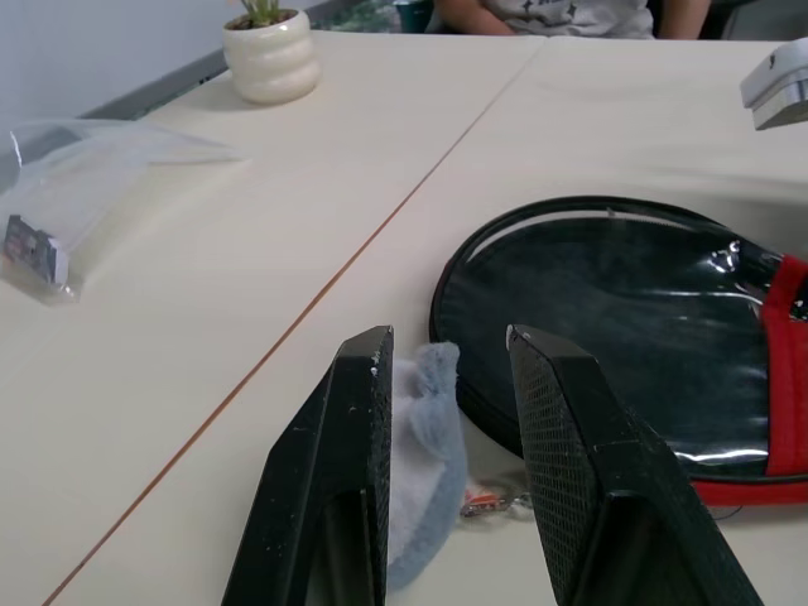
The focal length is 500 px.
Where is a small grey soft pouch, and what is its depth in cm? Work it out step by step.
Pixel: (422, 455)
Opposite edges: (427, 564), (434, 344)
Span in the image = √((434 − 427)² + (564 − 344)²) = 220 px
Actual span ≈ 8.3 cm
Depth = focal length × actual span / span in the image = 500 × 8.3 / 220 = 18.9 cm
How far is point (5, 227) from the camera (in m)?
0.360
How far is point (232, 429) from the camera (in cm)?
23.5
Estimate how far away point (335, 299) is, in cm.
29.2
